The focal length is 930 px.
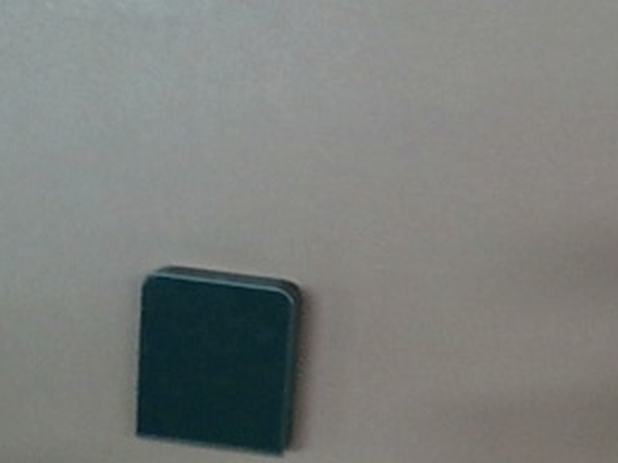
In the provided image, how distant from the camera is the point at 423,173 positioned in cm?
42.3

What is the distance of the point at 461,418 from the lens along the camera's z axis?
43.5 cm

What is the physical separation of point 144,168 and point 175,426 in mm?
121

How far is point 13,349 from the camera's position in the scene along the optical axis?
47.7 cm

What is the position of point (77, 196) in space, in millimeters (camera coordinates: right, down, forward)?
(-105, -15, 459)

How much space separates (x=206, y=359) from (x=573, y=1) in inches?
9.13

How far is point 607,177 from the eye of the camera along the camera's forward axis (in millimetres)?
405

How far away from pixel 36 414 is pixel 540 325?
9.85 inches

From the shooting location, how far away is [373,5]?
1.369 ft

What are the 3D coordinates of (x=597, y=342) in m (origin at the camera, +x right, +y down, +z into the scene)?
(0.134, 0.052, 0.416)

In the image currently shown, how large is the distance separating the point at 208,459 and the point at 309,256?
0.115 meters

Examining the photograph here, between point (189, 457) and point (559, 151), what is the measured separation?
233 millimetres

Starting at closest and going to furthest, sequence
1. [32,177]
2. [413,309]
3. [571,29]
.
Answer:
[571,29] → [413,309] → [32,177]

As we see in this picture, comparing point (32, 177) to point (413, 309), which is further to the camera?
point (32, 177)

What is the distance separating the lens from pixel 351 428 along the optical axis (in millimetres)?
447

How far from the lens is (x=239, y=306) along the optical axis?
43.4 cm

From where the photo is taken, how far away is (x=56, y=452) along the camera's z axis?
1.578ft

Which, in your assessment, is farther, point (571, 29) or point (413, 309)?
point (413, 309)

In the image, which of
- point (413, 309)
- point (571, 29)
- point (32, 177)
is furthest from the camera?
point (32, 177)

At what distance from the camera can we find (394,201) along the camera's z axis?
0.427 metres

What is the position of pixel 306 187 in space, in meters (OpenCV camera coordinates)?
(0.000, -0.020, 0.435)

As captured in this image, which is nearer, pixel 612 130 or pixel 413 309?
pixel 612 130

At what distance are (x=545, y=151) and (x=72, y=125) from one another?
21.6 cm
